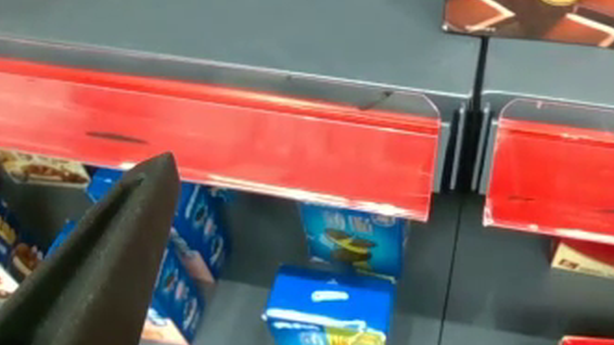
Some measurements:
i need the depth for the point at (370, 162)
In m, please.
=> Approximately 0.22 meters
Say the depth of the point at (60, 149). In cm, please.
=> Approximately 27 centimeters
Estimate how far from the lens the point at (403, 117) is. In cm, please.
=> Approximately 21 centimeters
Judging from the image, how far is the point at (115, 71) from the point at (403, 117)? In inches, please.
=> Approximately 5 inches
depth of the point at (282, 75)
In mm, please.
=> Approximately 226 millimeters
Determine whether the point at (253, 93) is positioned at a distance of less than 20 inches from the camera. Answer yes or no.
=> Yes
